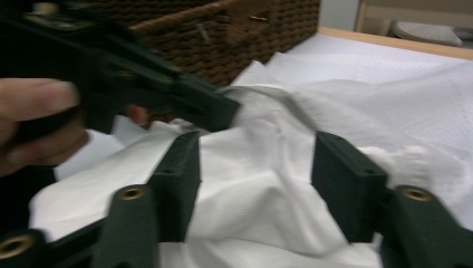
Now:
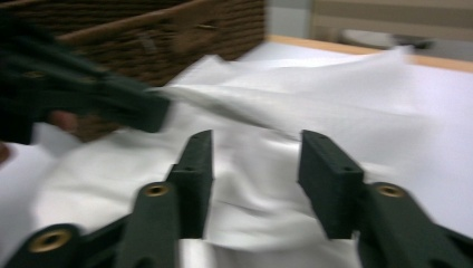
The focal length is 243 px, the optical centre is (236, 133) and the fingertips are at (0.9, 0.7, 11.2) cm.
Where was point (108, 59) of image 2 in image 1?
[169, 49]
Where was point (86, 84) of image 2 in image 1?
[164, 83]
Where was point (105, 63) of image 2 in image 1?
[166, 52]
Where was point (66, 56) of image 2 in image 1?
[147, 55]
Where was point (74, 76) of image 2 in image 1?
[155, 76]
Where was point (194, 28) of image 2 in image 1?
[247, 20]
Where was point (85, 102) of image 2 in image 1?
[161, 100]
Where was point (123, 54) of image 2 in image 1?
[181, 43]
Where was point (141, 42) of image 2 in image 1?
[198, 33]
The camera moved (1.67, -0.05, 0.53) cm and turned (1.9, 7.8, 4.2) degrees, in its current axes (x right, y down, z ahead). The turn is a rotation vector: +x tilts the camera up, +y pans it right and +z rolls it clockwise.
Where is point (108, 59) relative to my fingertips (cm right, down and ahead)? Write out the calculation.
Same point in image 1: (169, 49)
Lens distortion: small
With the camera's turn undone = (169, 49) rotated by (-1.9, -7.8, -4.2) degrees = (127, 61)
Disparity in x = 127 - 108 = 19 px
Pixels from centre = 127 - 236 = -109 px
Depth = (focal length * move right - pixels from centre * move ahead) / disparity = (243 * 1.67 - (-109) * 0.53) / 19 = (405.81 - (-57.77)) / 19 = 463.58 / 19 = 24.4 cm
Right of the camera = (x - centre x) * depth / focal length = (108 - 236) * 24.4 / 243 = -12.9 cm
Down from the camera = (y - centre y) * depth / focal length = (59 - 133) * 24.4 / 243 = -7.4 cm
Offset = (right, down, depth) - fingertips = (-12.9, -7.4, 24.4) - (0.9, 0.7, 11.2) = (-13.8, -8.1, 13.2) cm
Would closing now pinch that exact spot? no
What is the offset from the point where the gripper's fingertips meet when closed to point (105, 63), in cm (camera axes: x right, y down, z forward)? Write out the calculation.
Same point in image 1: (166, 52)
Lens distortion: small
With the camera's turn undone = (166, 52) rotated by (-1.9, -7.8, -4.2) degrees = (124, 64)
Disparity in x = 124 - 105 = 19 px
Pixels from centre = 124 - 236 = -112 px
Depth = (focal length * move right - pixels from centre * move ahead) / disparity = (243 * 1.67 - (-112) * 0.53) / 19 = (405.81 - (-59.36)) / 19 = 465.17 / 19 = 24.5 cm
Right of the camera: about -13.3 cm
Down from the camera: about -7.2 cm
Offset = (right, down, depth) - fingertips = (-13.3, -7.2, 24.5) - (0.9, 0.7, 11.2) = (-14.2, -7.9, 13.3) cm
Would closing now pinch that exact spot? no
